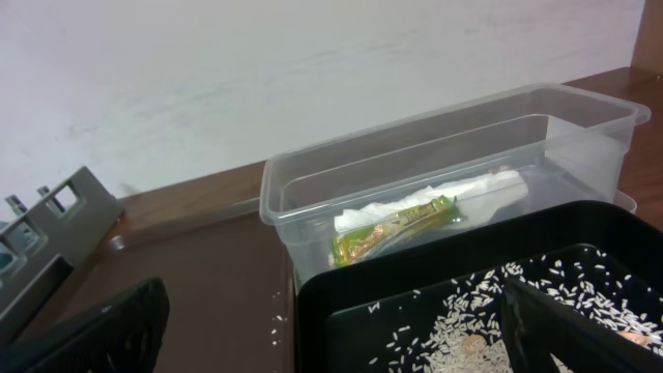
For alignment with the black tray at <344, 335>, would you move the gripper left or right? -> Right
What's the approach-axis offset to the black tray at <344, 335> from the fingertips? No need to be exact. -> 13 cm
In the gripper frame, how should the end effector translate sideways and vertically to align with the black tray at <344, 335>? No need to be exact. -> Right 1 cm, down 16 cm
